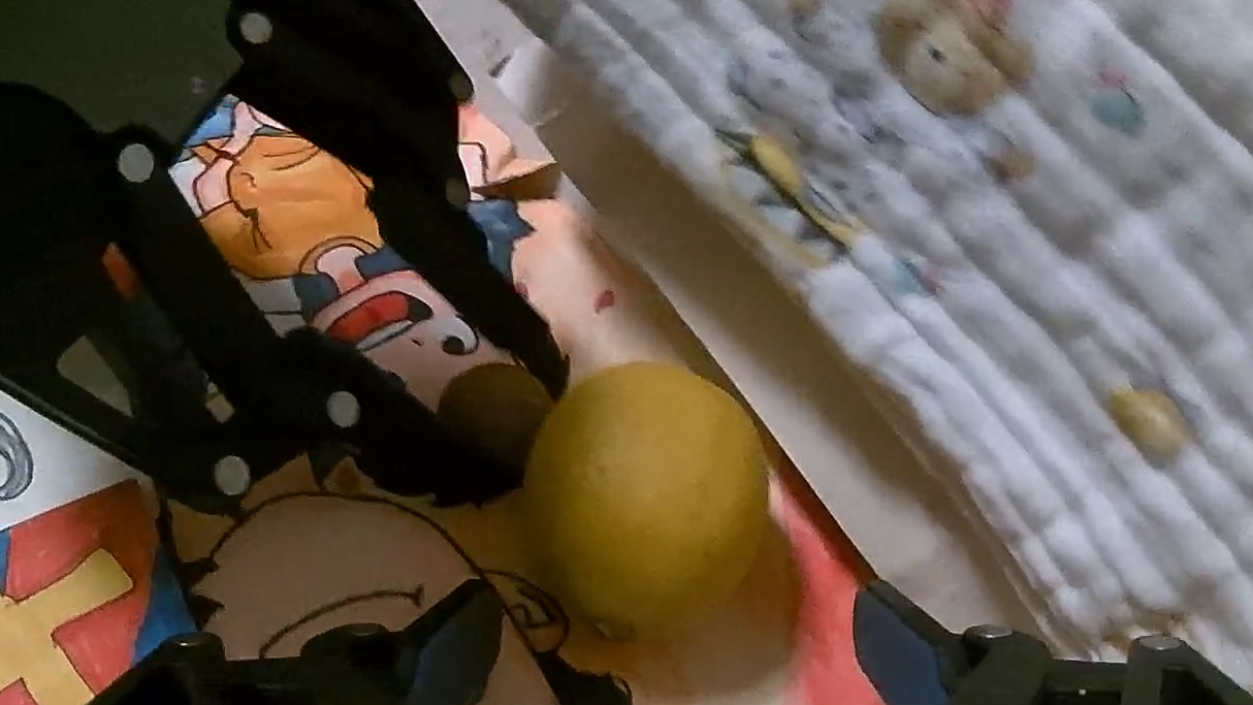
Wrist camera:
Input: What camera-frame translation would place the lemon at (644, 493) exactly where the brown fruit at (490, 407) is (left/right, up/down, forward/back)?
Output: 3.8 cm to the left, then 1.7 cm up, then 3.0 cm forward
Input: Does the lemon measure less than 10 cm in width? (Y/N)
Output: Y
